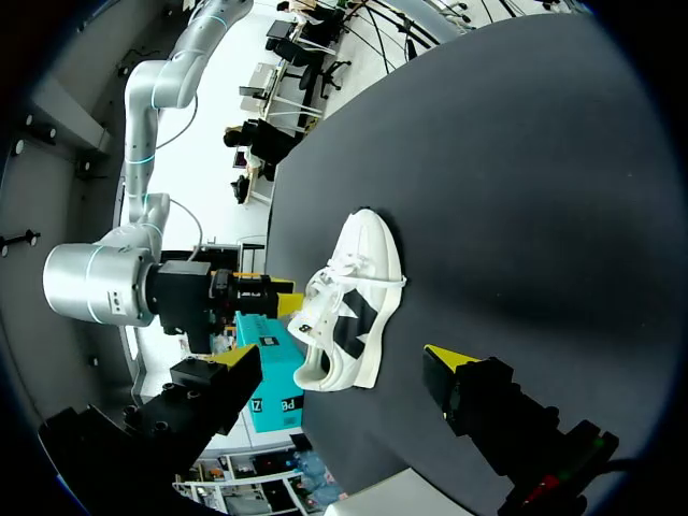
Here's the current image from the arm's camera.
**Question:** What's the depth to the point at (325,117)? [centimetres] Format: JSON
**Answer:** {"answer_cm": 250.6}

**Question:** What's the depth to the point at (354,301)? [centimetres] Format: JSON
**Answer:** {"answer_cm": 29.2}

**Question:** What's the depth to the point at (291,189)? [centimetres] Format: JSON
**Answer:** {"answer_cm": 78.5}

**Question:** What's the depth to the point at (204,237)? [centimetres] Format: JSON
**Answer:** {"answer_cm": 275.6}

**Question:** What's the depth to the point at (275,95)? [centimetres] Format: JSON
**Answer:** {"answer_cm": 236.8}

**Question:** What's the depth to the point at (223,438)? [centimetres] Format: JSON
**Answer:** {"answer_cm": 203.5}

